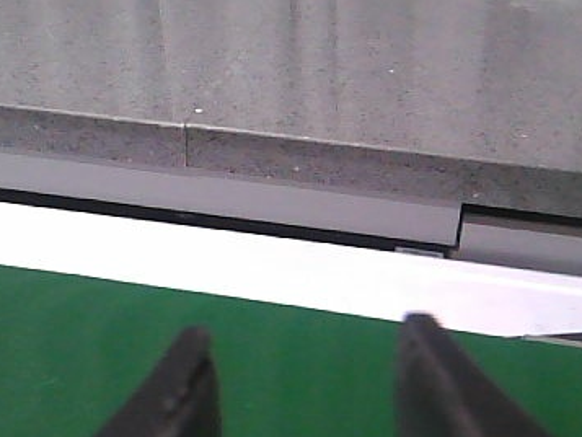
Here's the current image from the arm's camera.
(1) i need the depth for the surface at 268,142
No need to be exact.
Solution: Approx. 60 cm
(2) i need the depth for the surface at 108,170
No need to be exact.
Solution: Approx. 65 cm
(3) i need the depth for the green belt at 26,351
No need to be exact.
Solution: Approx. 44 cm
(4) i need the depth for the surface at 39,194
No need to be exact.
Solution: Approx. 68 cm
(5) i need the depth for the surface at 519,219
No need to be exact.
Solution: Approx. 61 cm
